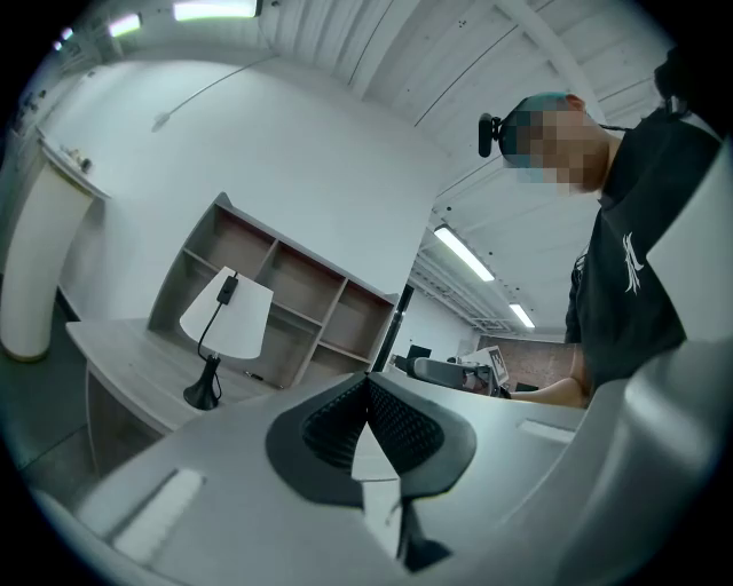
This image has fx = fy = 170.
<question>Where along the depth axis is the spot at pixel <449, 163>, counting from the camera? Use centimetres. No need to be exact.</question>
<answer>Approximately 129 centimetres.</answer>
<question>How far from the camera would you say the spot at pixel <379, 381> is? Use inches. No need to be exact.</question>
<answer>Roughly 3 inches from the viewpoint.</answer>
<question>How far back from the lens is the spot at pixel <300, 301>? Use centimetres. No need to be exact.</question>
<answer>Approximately 73 centimetres.</answer>
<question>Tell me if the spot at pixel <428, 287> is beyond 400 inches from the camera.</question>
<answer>nope</answer>
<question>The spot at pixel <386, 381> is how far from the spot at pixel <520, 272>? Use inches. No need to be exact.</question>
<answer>129 inches</answer>
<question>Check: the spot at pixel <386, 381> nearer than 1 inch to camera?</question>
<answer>nope</answer>
